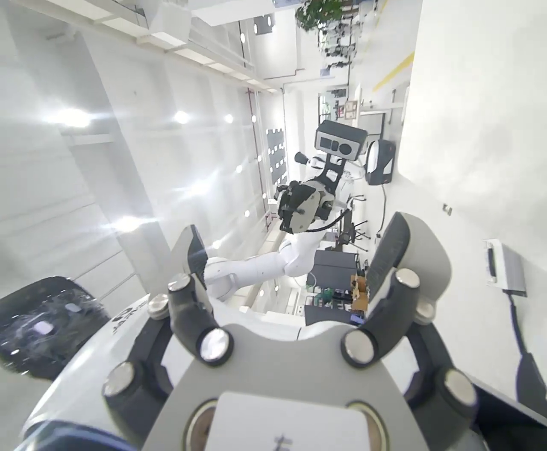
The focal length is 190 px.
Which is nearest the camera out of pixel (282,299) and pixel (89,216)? Pixel (89,216)
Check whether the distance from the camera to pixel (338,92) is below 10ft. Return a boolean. False
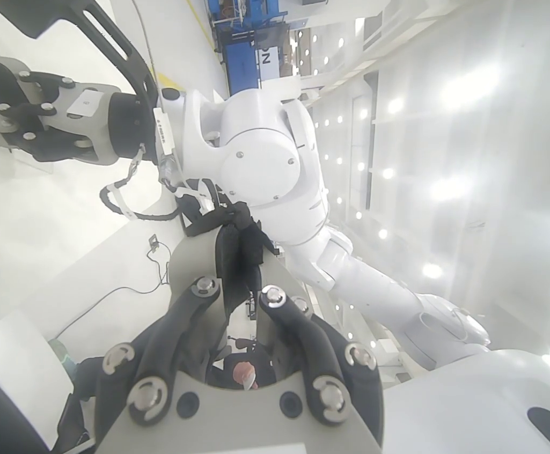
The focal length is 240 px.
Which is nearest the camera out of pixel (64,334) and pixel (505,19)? Pixel (64,334)
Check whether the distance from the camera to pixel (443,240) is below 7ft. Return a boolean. False
